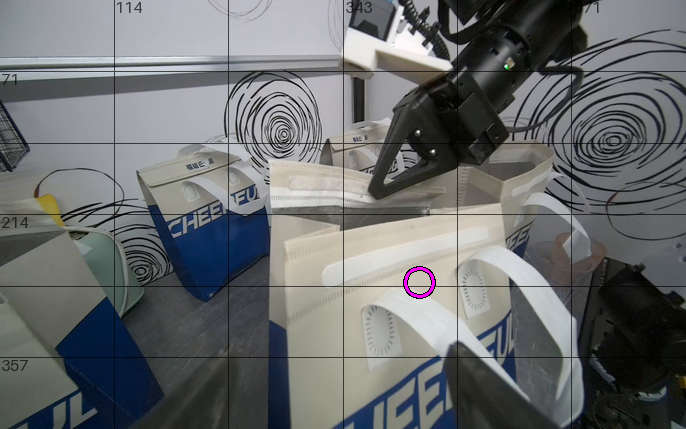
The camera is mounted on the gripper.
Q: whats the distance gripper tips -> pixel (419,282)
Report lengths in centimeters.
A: Approx. 7.1 cm
